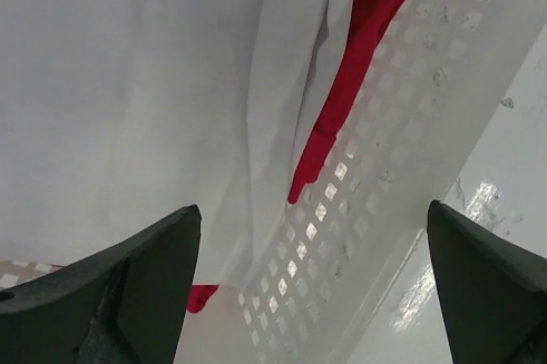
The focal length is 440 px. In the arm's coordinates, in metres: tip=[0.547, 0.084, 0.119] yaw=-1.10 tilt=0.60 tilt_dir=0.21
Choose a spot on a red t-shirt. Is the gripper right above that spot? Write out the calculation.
Red t-shirt: at (367, 14)
Where the gripper would land: (293, 168)
Gap right in the image ≈ 0.031 m
Gap up in the image ≈ 0.065 m
Image right, in the arm's axes = (cos(yaw), sin(yaw)) = (cos(-1.10), sin(-1.10)) = (0.454, -0.891)
Image up, in the arm's axes = (-sin(yaw), cos(yaw)) = (0.891, 0.454)
Move = gap right · image right + gap up · image up = 0.031 · (0.454, -0.891) + 0.065 · (0.891, 0.454) = (0.072, 0.002) m
Target = tip + move = (0.547, 0.084) + (0.072, 0.002) = (0.619, 0.086) m
Length of the move = √(0.072² + 0.002²) = 0.072 m
Lined up (within 0.02 m)? 0.072 ≥ 0.02, so no
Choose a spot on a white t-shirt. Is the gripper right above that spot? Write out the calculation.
White t-shirt: at (100, 36)
Where the gripper would land: (293, 168)
Gap right in the image ≈ -0.074 m
Gap up in the image ≈ 0.058 m
Image right, in the arm's axes = (cos(yaw), sin(yaw)) = (cos(-1.10), sin(-1.10)) = (0.454, -0.891)
Image up, in the arm's axes = (-sin(yaw), cos(yaw)) = (0.891, 0.454)
Move = gap right · image right + gap up · image up = -0.074 · (0.454, -0.891) + 0.058 · (0.891, 0.454) = (0.018, 0.092) m
Target = tip + move = (0.547, 0.084) + (0.018, 0.092) = (0.565, 0.176) m
Length of the move = √(0.018² + 0.092²) = 0.094 m
Lined up (within 0.02 m)? 0.094 ≥ 0.02, so no
